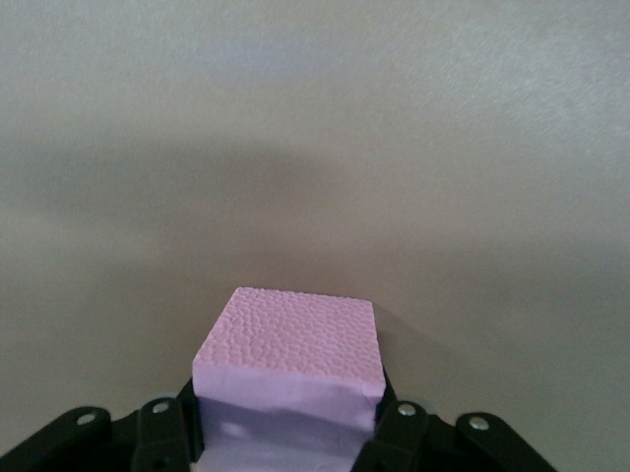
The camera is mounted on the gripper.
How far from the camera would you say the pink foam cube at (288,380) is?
Estimated at 11.2 cm.

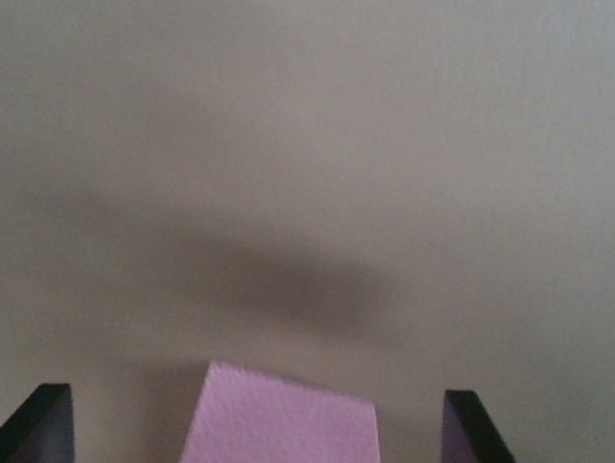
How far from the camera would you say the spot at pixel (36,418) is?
Estimated at 13.4 cm.

